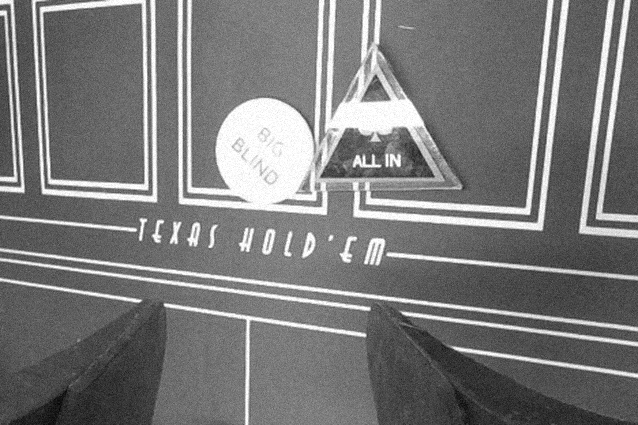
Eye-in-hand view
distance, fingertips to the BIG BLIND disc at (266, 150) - 0.120 metres
